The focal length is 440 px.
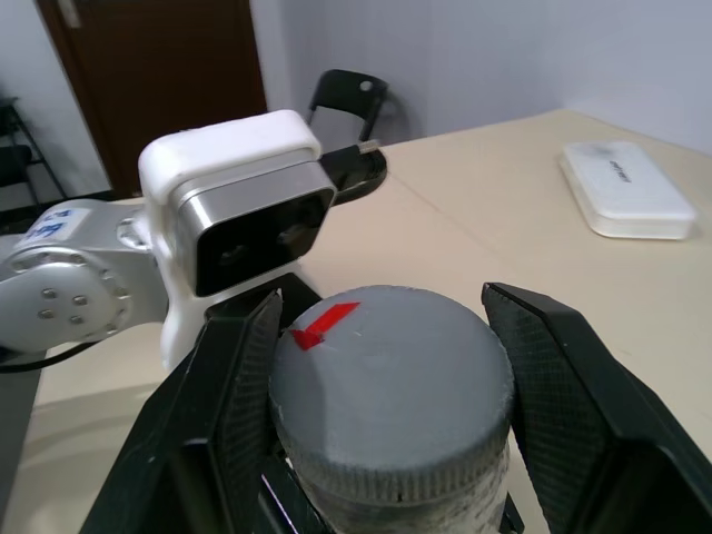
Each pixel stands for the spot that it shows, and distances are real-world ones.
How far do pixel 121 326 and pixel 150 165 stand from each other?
12.8 centimetres

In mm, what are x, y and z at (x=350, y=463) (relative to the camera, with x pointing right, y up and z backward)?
(1, -31, -68)

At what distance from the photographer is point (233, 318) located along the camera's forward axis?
78 millimetres

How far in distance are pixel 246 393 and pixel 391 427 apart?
24 millimetres

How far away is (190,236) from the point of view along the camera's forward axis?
0.10m

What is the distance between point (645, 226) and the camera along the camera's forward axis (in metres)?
0.41

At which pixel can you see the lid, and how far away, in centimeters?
(389, 377), 7.8 centimeters

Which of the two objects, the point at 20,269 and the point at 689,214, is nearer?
the point at 20,269

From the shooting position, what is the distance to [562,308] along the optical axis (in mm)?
79

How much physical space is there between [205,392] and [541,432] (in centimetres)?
5.6

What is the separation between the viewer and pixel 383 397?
0.08 meters

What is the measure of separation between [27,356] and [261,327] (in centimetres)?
18.9

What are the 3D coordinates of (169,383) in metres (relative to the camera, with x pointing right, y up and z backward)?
(-0.027, -0.019, -0.067)

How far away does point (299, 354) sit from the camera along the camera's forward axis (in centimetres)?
8.7

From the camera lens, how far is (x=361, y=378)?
7.9cm

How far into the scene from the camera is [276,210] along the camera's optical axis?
11.0 centimetres

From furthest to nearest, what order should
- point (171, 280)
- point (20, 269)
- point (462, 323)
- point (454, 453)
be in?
1. point (20, 269)
2. point (171, 280)
3. point (462, 323)
4. point (454, 453)

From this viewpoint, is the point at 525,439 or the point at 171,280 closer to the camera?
the point at 525,439
